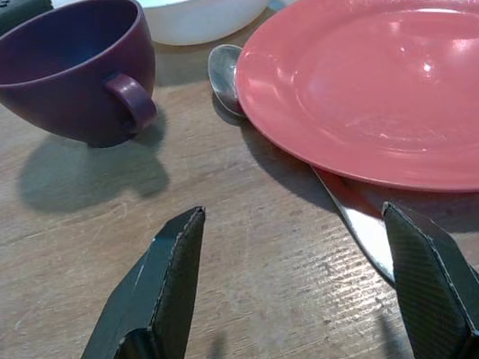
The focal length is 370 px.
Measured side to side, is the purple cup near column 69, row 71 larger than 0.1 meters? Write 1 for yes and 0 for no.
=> 0
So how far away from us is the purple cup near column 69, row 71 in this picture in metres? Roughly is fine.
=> 0.18 meters.
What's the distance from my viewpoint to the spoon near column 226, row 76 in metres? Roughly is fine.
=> 0.24 meters.
